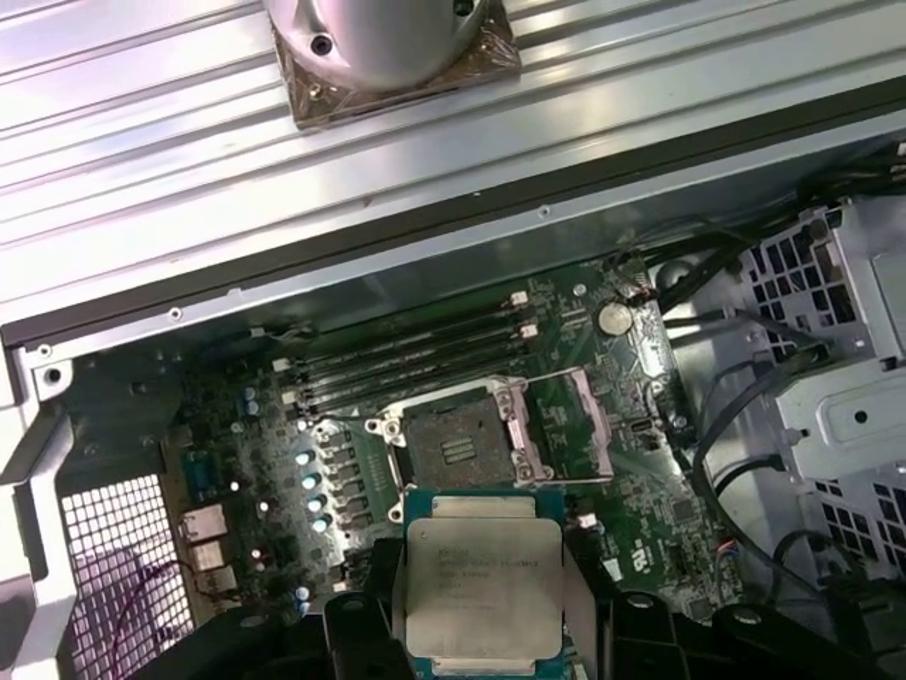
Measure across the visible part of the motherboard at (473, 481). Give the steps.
Physical span ≈ 30.1 cm
Edges: (191, 550), (692, 429)
Apparent span = sqrt((692 - 191)^2 + (550 - 429)^2) = 515 px
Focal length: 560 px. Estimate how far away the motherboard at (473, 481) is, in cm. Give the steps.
Distance from the camera = focal length * physical span / apparent span = 560 * 30.1 / 515 = 32.7 cm
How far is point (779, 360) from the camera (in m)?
0.34
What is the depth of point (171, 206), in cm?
37.9
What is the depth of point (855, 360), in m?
0.27
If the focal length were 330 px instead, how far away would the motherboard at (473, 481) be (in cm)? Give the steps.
Distance from the camera = focal length * physical span / apparent span = 330 * 30.1 / 515 = 19.3 cm
